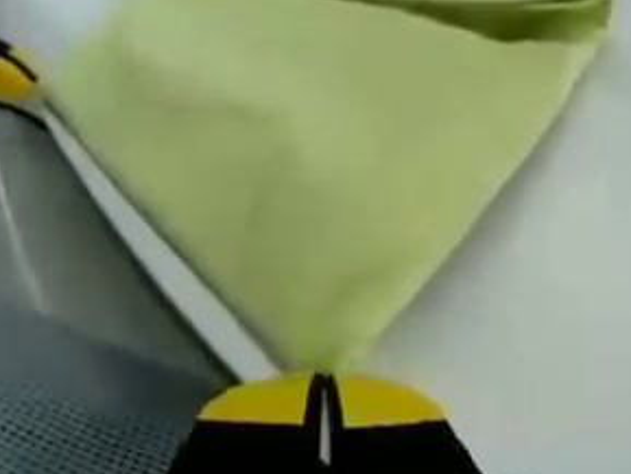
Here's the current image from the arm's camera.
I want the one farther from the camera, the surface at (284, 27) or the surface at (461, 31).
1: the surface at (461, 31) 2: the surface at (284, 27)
2

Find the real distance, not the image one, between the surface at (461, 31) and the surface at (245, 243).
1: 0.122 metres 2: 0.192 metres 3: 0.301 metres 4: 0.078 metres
1

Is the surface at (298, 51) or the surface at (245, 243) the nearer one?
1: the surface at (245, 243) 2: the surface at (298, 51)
1

